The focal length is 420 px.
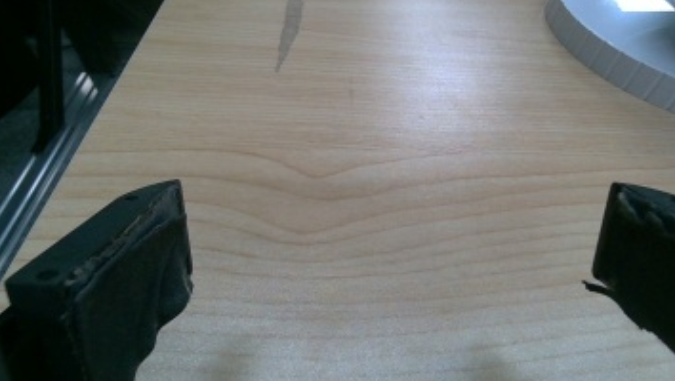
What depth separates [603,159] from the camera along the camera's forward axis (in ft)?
0.542

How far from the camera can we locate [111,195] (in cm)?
14.7

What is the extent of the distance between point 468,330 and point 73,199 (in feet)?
0.451

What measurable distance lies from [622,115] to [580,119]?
0.071 ft

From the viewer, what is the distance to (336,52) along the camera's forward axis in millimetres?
210

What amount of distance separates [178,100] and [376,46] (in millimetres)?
102

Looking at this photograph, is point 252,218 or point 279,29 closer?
point 252,218

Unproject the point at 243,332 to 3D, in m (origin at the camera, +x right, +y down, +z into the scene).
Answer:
(-0.026, 0.040, 0.117)

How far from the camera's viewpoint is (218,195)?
14.8 centimetres

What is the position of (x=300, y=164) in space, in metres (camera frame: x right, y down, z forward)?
(-0.014, -0.010, 0.159)

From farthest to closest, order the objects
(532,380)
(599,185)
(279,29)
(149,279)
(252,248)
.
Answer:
(279,29) > (599,185) > (252,248) > (532,380) > (149,279)

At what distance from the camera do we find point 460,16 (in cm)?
23.8

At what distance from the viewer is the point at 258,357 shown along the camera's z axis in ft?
0.368

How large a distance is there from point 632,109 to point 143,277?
212 mm

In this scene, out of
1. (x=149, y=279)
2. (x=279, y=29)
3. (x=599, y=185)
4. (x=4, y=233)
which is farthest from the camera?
(x=4, y=233)

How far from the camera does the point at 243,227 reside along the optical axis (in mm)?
140

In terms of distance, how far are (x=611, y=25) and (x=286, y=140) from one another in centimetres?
18.5

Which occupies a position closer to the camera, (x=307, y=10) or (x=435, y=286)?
(x=435, y=286)

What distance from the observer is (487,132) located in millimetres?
174

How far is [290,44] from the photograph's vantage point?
0.697 feet

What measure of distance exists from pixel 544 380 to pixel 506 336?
14mm

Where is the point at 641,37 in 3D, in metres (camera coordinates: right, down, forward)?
(0.158, -0.080, 0.208)

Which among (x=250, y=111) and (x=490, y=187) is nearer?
(x=490, y=187)
